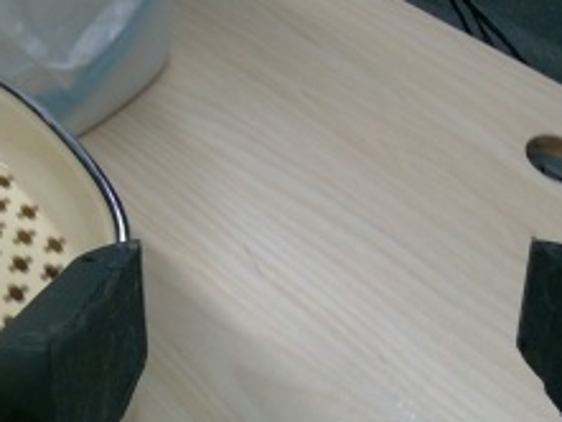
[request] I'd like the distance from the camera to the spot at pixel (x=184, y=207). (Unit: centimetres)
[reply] Estimated at 33 centimetres.
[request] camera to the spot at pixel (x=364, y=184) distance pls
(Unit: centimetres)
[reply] Approximately 36 centimetres.
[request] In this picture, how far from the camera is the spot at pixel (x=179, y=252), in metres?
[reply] It's roughly 0.31 metres from the lens.
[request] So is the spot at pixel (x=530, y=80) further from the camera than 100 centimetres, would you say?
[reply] Nope
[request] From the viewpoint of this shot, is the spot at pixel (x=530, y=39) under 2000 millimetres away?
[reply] Yep
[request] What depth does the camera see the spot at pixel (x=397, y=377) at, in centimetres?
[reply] Close to 28 centimetres.
